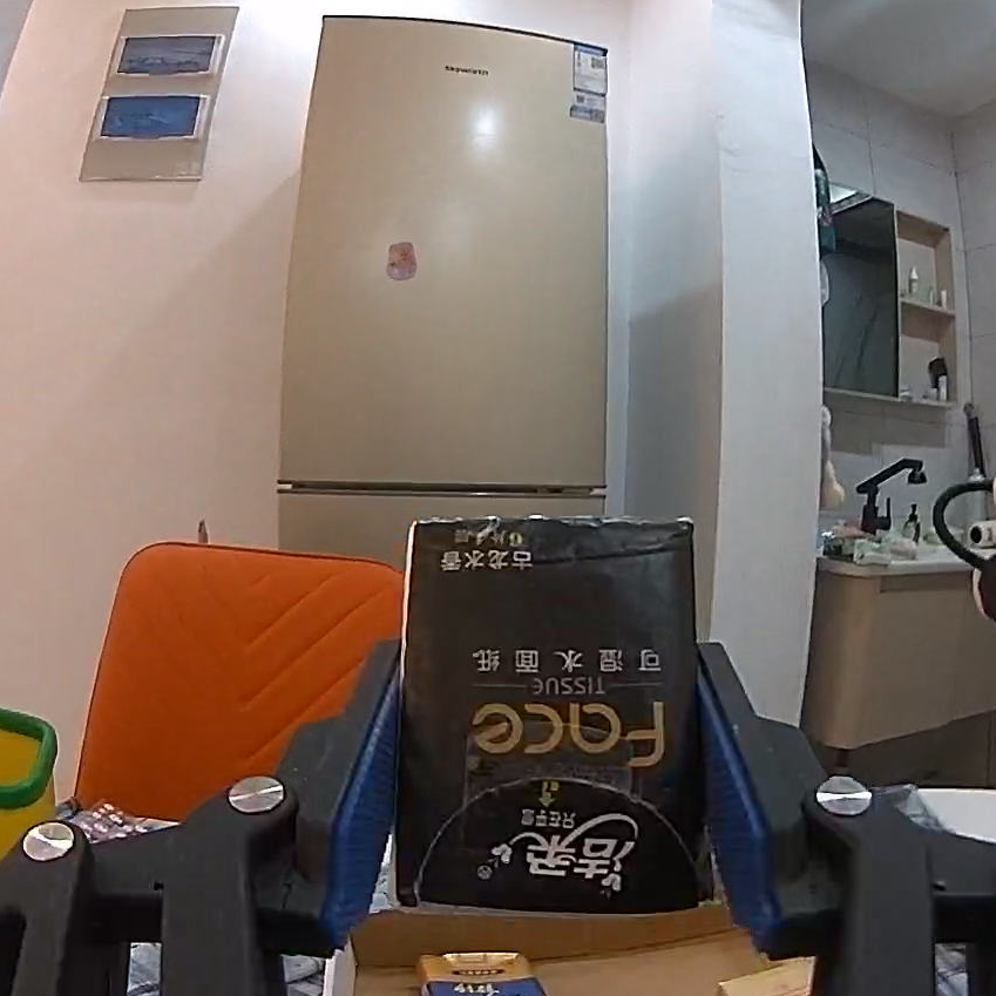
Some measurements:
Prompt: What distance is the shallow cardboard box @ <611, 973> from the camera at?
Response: ~31.4cm

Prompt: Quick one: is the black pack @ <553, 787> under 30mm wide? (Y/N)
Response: N

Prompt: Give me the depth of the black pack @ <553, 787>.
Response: ~9.6cm

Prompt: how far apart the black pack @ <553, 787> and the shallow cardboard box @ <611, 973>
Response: ~31.3cm

